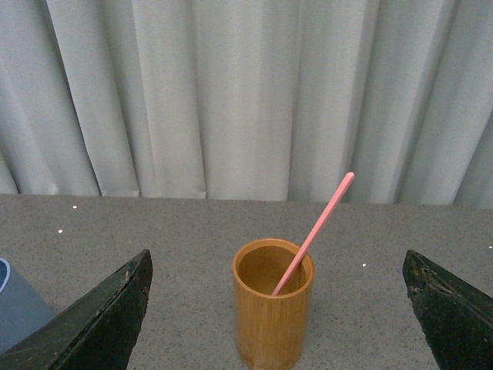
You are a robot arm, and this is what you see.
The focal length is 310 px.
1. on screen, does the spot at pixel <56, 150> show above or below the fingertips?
above
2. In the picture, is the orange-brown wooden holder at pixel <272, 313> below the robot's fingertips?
yes
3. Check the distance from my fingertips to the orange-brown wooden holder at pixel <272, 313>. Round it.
21 cm
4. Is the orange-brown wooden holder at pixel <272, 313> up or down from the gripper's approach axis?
down
